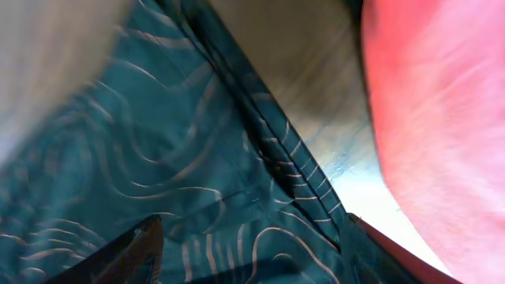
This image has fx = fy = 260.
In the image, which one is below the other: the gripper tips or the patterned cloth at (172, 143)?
The gripper tips.
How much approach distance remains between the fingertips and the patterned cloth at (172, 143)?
3.6 inches.
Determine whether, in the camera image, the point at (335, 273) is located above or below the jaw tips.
Below.
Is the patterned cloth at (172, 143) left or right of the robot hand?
Left.
